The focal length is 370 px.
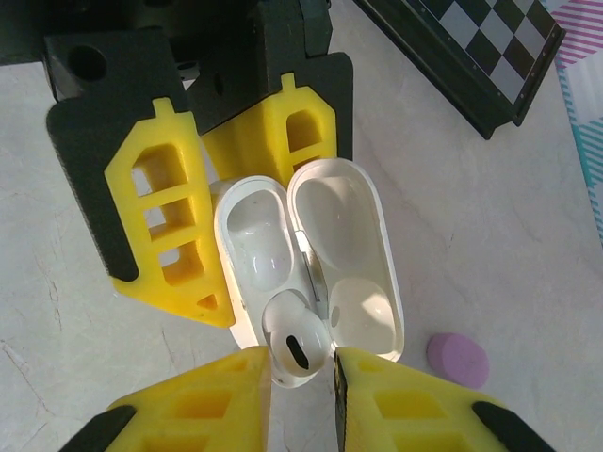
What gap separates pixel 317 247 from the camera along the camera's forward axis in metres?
0.10

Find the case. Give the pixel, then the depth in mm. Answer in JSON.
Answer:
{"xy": [259, 235], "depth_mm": 97}

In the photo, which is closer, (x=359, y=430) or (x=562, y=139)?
(x=359, y=430)

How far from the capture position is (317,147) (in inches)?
4.06

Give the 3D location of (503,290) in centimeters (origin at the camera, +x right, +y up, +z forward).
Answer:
(22.5, -6.9, 40.1)

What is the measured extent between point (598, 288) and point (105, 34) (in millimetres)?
591

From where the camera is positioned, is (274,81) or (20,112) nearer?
(274,81)

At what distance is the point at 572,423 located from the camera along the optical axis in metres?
0.41

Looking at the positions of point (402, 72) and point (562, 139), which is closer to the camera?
point (402, 72)

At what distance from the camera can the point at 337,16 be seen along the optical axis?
376 millimetres

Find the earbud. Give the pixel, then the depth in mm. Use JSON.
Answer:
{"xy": [294, 339], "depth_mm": 94}

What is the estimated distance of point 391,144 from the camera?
374 mm

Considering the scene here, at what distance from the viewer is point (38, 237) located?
0.802 feet

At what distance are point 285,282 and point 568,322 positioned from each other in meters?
0.48

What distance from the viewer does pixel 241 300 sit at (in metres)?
0.09

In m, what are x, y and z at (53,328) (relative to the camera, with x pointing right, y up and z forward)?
(-0.159, -0.066, 0.239)

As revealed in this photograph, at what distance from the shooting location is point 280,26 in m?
0.09

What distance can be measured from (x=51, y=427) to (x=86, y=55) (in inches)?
9.92

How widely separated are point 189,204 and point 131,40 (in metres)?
0.04
